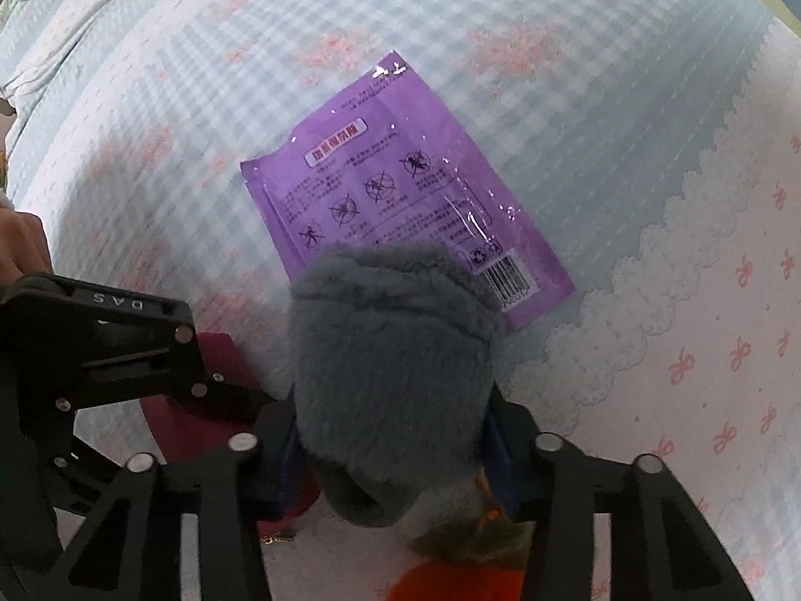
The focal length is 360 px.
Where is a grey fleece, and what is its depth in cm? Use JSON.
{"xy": [392, 369], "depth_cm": 8.4}
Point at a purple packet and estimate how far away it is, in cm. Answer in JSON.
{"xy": [392, 182], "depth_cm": 14.6}
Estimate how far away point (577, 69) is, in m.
0.13
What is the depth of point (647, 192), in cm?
11.8
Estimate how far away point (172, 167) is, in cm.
18.8
